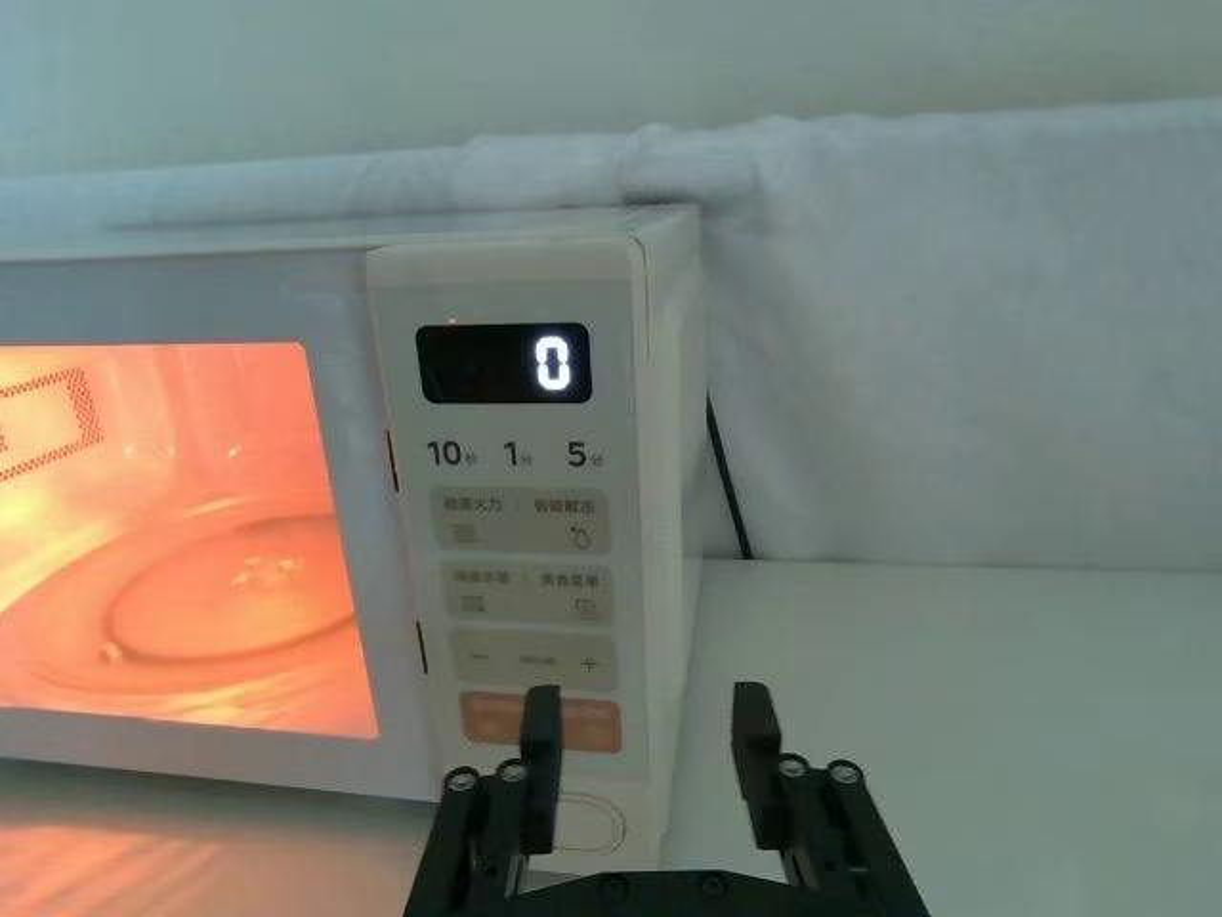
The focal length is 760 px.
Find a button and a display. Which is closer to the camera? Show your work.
Button: at (489, 658), depth ≈ 26.0 cm
Display: at (472, 363), depth ≈ 22.3 cm
Depths: 22.3 < 26.0
Closer to the camera: display
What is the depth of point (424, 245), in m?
0.22
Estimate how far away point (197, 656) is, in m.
0.39
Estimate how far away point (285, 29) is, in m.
0.55
